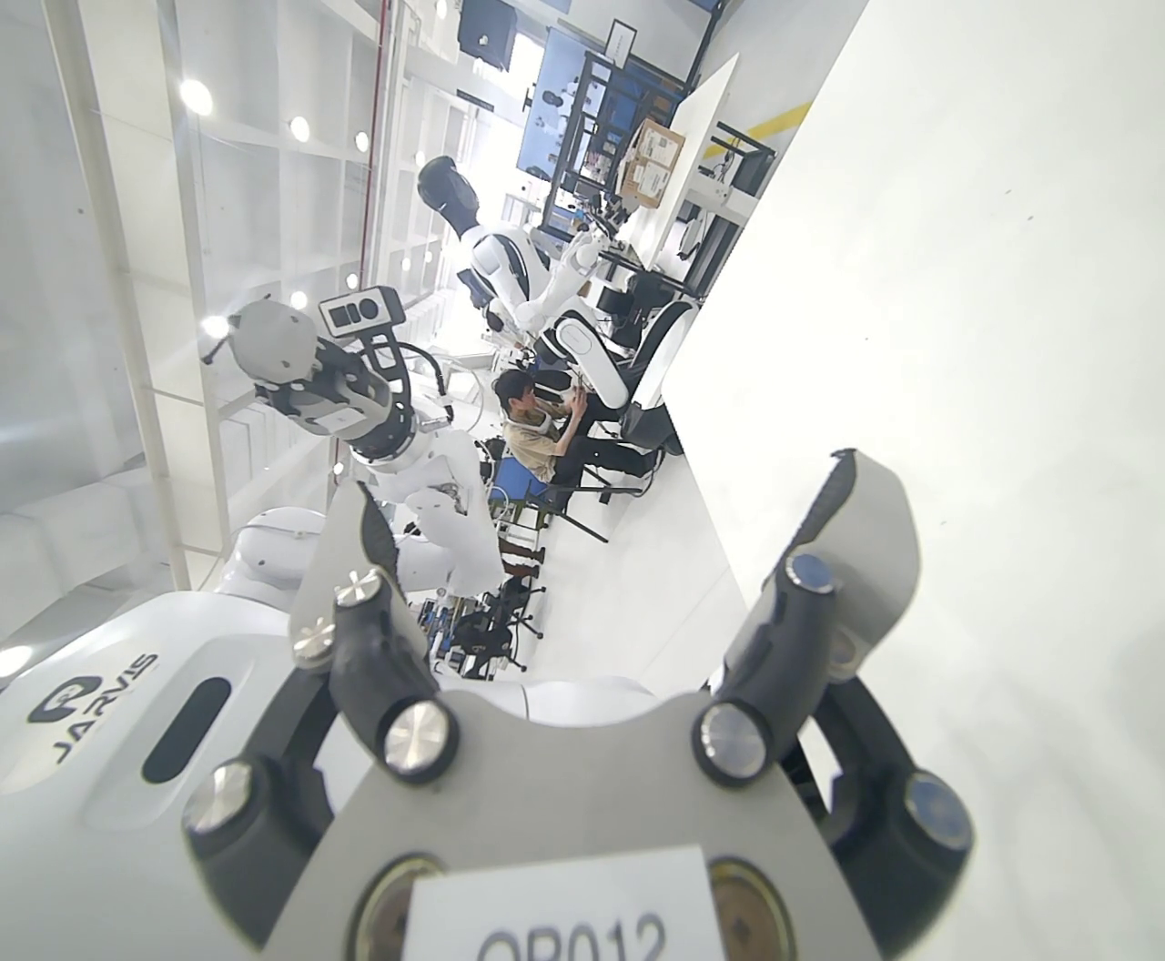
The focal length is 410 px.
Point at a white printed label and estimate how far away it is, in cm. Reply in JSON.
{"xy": [644, 905], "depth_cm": 4.3}
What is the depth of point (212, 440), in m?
3.241
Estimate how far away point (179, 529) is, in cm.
354.0
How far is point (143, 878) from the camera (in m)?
0.245
